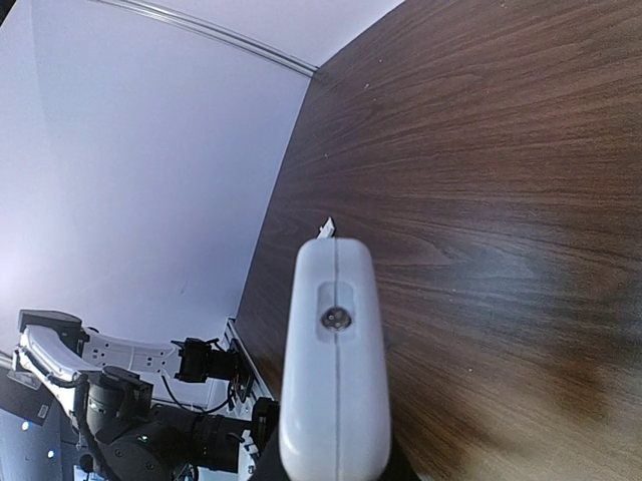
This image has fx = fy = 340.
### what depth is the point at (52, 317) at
Approximately 393 millimetres.

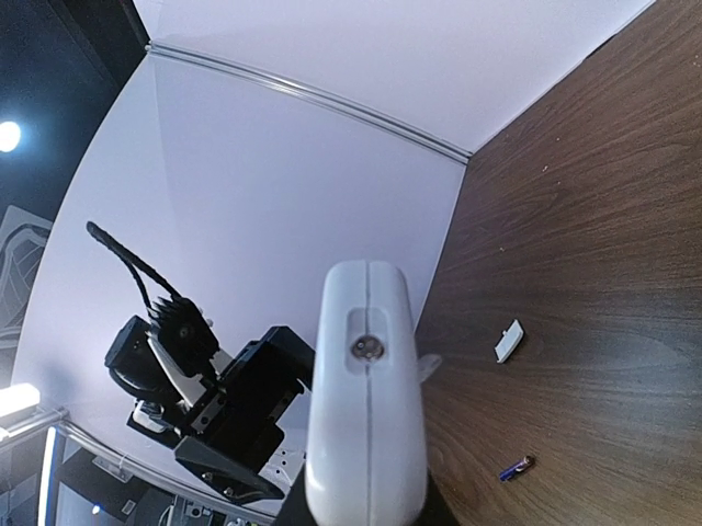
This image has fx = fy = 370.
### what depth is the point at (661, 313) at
Approximately 220 millimetres.

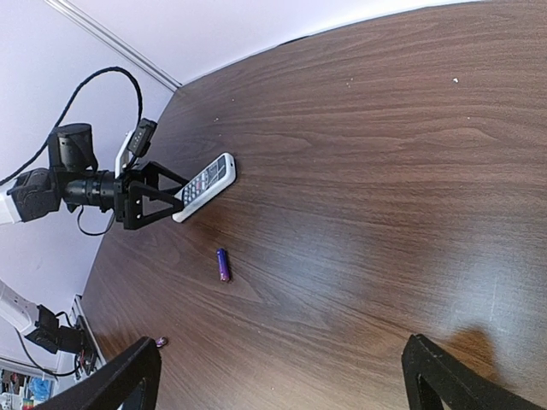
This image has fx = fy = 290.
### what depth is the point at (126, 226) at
Approximately 359 millimetres.

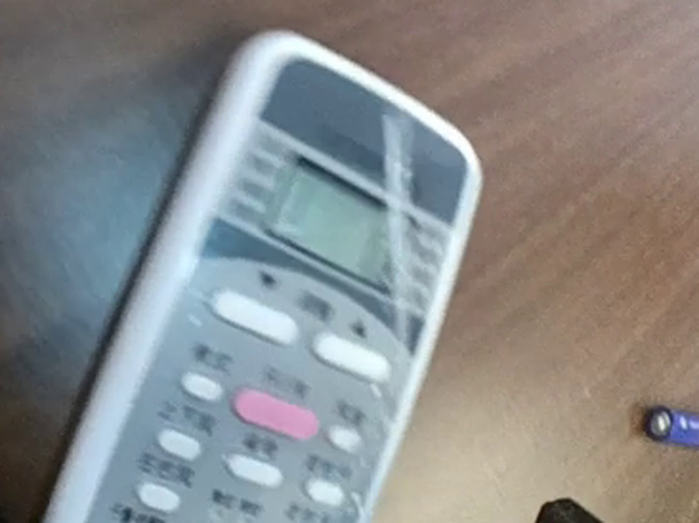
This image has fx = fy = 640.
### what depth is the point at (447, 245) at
Approximately 122 millimetres.

